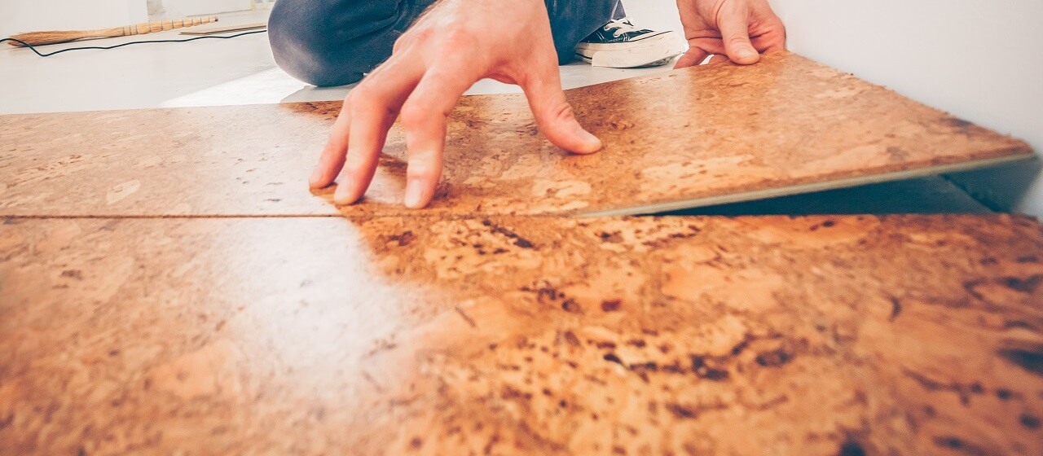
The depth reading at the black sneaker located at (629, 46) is 90.3 centimetres.
